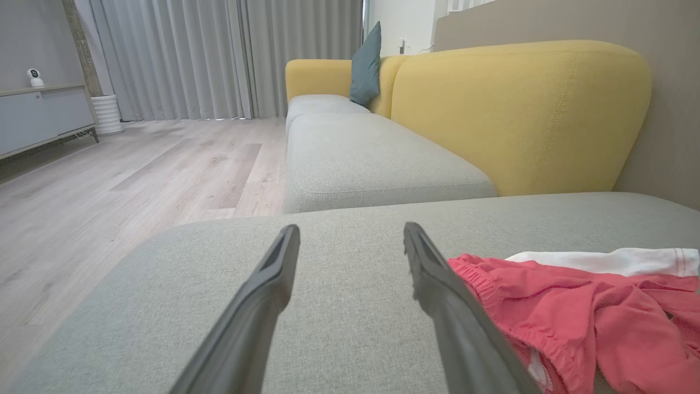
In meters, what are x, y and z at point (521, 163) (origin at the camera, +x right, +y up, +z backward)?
(0.448, 0.118, -0.690)

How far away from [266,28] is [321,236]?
3.641 m

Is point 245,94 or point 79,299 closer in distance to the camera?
point 79,299

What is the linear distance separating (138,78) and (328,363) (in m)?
4.186

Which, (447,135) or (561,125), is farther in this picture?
(447,135)

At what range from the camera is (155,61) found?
9.975 ft

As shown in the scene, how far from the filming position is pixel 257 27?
10.192 ft

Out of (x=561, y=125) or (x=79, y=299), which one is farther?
(x=79, y=299)

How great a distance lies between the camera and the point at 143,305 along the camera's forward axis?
27.8 centimetres

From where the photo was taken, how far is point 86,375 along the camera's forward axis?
0.693 ft

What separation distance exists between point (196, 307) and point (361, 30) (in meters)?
3.858

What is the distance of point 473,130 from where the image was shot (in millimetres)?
862

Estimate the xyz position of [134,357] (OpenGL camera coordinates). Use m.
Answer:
(-0.189, -0.131, -0.224)

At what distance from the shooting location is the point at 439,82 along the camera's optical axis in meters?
1.055

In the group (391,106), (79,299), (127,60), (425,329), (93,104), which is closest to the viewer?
(425,329)

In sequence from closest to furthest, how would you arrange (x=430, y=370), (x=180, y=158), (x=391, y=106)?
(x=430, y=370)
(x=391, y=106)
(x=180, y=158)

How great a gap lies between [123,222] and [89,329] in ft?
3.727

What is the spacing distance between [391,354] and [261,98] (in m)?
3.774

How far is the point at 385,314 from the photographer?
25.9cm

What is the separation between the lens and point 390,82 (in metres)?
1.617

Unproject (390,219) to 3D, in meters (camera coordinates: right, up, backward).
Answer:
(0.064, -0.017, -0.433)

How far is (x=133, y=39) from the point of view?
2.916 meters

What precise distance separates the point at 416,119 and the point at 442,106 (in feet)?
0.762
